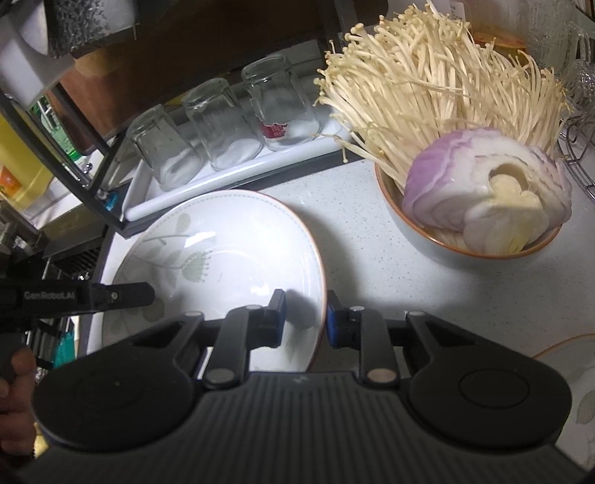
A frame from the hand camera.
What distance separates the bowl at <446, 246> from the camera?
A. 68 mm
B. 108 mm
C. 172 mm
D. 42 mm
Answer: B
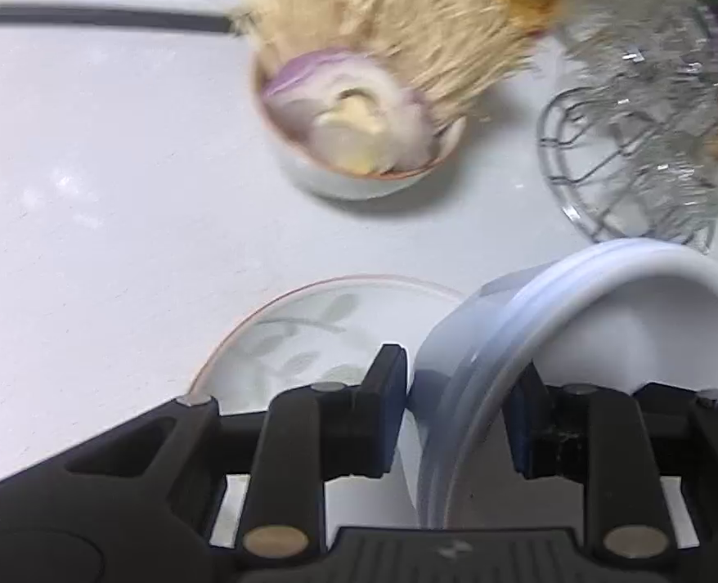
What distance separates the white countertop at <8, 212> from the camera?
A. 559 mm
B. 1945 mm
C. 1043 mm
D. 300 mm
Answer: D
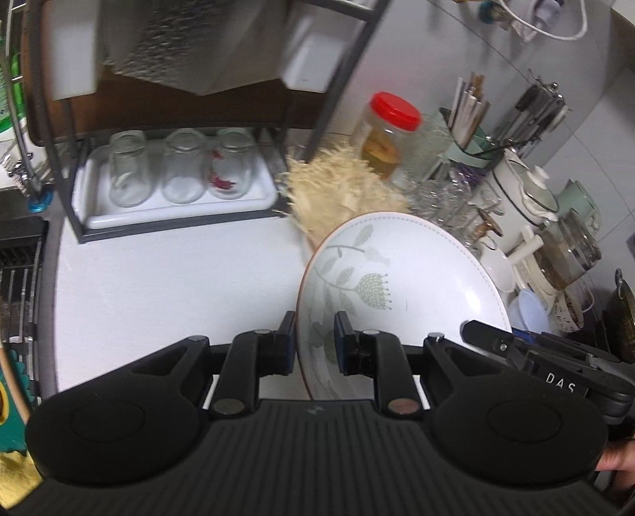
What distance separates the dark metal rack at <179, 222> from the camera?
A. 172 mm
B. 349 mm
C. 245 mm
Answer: B
